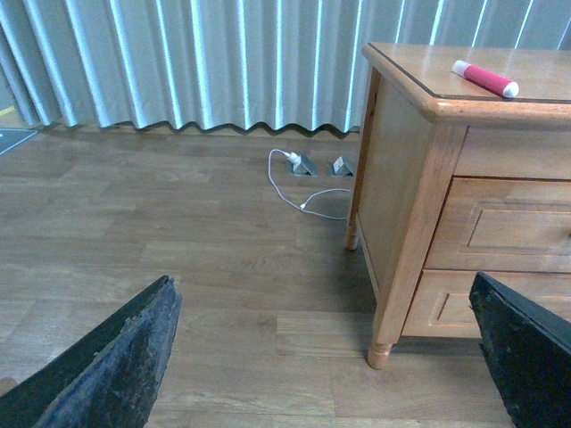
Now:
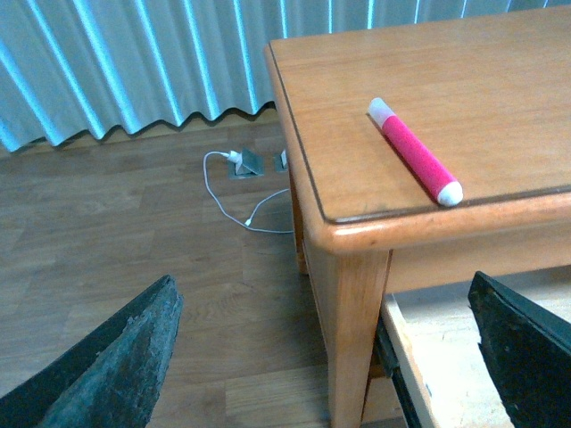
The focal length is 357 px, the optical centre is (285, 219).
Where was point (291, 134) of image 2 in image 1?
[400, 74]
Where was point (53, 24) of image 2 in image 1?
[169, 29]
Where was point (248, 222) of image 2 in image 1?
[302, 206]
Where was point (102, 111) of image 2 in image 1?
[184, 107]
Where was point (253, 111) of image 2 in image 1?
[312, 128]
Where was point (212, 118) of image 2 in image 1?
[276, 128]
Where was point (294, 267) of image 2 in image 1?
[341, 243]
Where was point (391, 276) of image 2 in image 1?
[461, 158]
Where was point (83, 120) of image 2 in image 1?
[166, 112]
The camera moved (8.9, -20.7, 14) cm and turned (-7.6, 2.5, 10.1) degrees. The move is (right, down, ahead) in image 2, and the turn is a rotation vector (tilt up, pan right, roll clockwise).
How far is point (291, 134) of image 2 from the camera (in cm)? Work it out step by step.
Match in image 1: (400, 74)
Lens distortion: small
Corrected for the turn = (400, 74) rotated by (7.6, -2.5, -10.1) degrees = (358, 0)
Shift in y = 0 - 134 = -134 px
Pixels from centre = 0 - 219 = -219 px
Depth = (focal length · move down - pixels from centre · move ahead) / shift = (357 · (-20.7) - (-219) · 14) / (-134) = (-7389.9 - (-3066)) / (-134) = -4323.9 / (-134) = 32.3 cm
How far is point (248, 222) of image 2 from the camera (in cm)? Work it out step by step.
Match in image 1: (302, 206)
Lens distortion: small
Corrected for the turn = (302, 206) rotated by (7.6, -2.5, -10.1) degrees = (280, 157)
Shift in y = 157 - 222 = -65 px
Pixels from centre = 157 - 219 = -62 px
Depth = (focal length · move down - pixels from centre · move ahead) / shift = (357 · (-20.7) - (-62) · 14) / (-65) = (-7389.9 - (-868)) / (-65) = -6521.9 / (-65) = 100.3 cm
